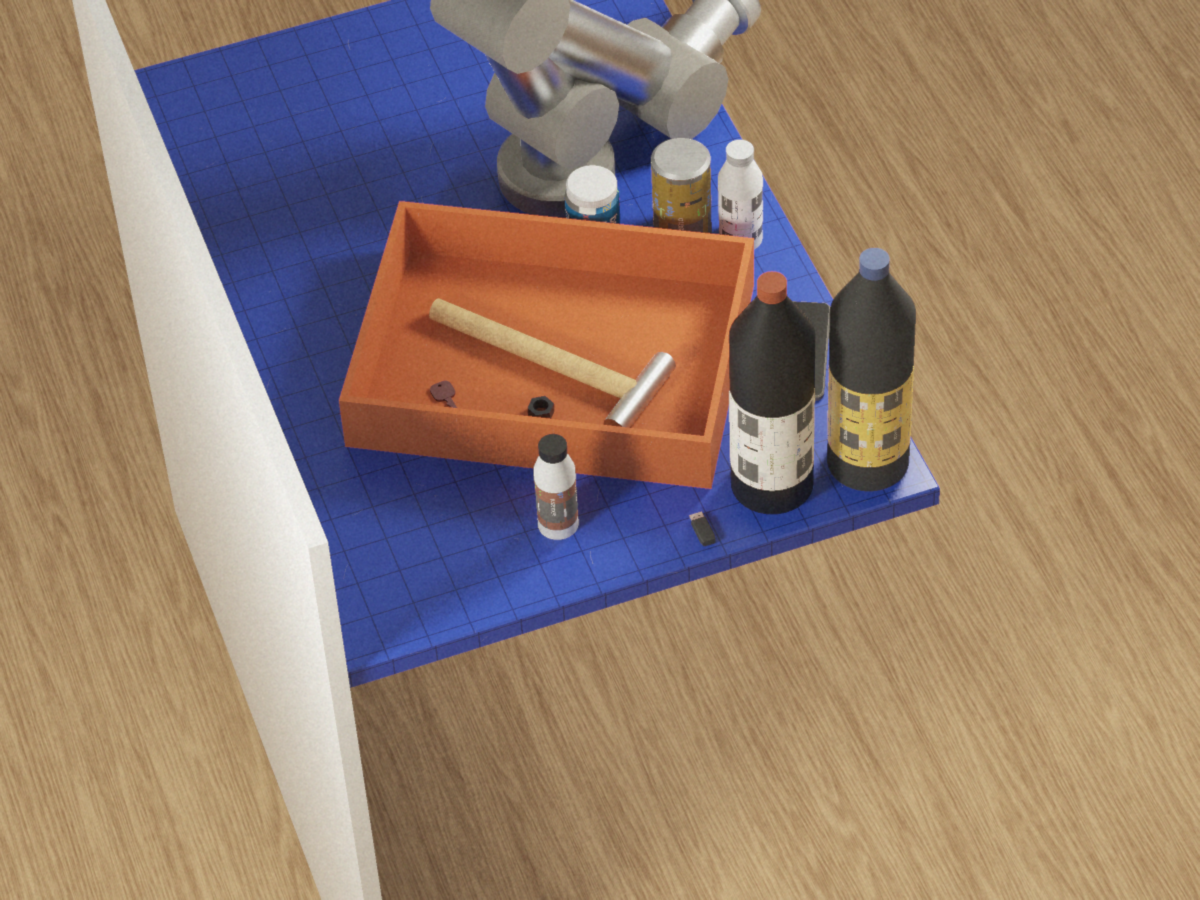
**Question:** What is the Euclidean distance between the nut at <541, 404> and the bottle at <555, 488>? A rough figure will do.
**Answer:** around 0.2 m

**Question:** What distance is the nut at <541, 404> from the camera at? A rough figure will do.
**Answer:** around 3.8 m

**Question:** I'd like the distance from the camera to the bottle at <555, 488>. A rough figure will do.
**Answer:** around 3.7 m

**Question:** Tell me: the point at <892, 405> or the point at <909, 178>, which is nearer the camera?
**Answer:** the point at <892, 405>

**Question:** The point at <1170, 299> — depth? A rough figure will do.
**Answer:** around 5.0 m

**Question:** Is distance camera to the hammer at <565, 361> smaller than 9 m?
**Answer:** yep

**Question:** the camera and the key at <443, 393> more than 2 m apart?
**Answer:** yep

